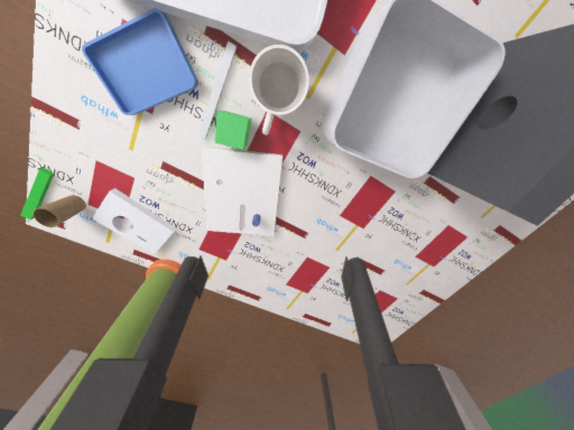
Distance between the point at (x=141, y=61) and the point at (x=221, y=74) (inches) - 4.7 in
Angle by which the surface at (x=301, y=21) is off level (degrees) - 0 degrees
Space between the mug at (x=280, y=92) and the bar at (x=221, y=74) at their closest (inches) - 1.7 in
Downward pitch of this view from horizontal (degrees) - 62 degrees
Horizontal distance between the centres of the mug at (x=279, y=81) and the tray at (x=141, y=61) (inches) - 8.2 in
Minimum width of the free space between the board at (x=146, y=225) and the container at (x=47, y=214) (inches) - 0.9 in
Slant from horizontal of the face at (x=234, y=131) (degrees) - 0 degrees
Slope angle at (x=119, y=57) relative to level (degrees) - 0 degrees
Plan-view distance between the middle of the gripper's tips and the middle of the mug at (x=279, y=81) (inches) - 4.1 in
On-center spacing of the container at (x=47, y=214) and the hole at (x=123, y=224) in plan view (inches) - 3.8 in
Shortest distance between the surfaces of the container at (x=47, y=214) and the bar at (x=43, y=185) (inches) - 1.3 in
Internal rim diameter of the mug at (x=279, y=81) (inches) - 2.8 in
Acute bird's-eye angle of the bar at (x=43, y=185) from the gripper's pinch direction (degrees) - 47 degrees
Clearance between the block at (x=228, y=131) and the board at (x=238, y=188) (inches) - 0.4 in
